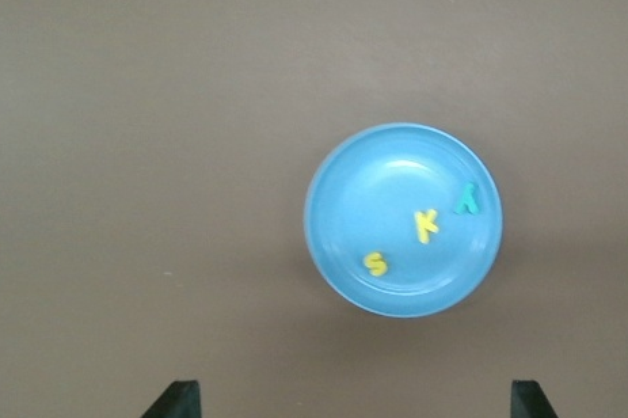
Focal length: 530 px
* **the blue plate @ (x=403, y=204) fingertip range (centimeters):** 39
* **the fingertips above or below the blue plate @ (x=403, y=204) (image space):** below
